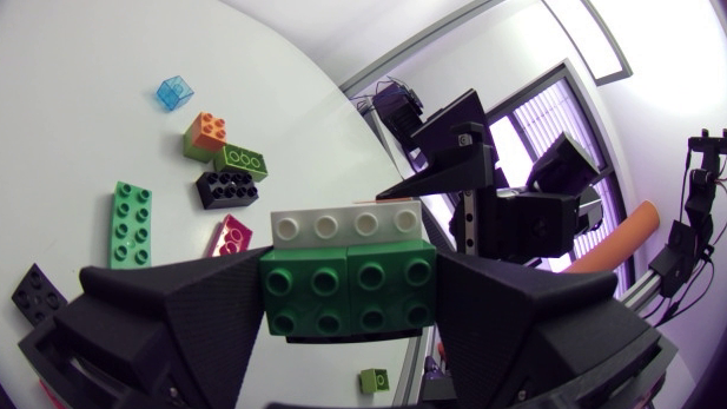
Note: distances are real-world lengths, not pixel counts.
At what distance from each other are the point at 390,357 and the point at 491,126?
2.438m

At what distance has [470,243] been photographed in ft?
0.650

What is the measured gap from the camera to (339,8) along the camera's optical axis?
2.628 feet

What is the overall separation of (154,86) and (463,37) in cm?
223.5

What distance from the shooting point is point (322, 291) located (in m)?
0.096

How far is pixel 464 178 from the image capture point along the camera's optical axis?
0.535 feet

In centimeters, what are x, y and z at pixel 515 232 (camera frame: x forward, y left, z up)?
(18.0, -11.6, -2.3)

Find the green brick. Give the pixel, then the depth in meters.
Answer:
[389, 284], 0.101 meters

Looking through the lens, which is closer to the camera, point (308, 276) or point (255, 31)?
point (308, 276)

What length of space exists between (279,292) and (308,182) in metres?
0.339

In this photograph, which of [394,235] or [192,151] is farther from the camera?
[192,151]

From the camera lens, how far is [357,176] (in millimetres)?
640

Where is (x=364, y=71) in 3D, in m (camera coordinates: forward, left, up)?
(1.000, -0.010, 0.542)

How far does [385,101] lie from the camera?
4.866 feet

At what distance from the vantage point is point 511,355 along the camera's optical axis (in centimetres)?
5.1

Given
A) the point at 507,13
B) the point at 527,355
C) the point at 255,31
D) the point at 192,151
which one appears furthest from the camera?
the point at 507,13

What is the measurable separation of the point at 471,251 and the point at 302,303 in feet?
0.475

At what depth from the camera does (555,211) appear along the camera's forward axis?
0.150 metres
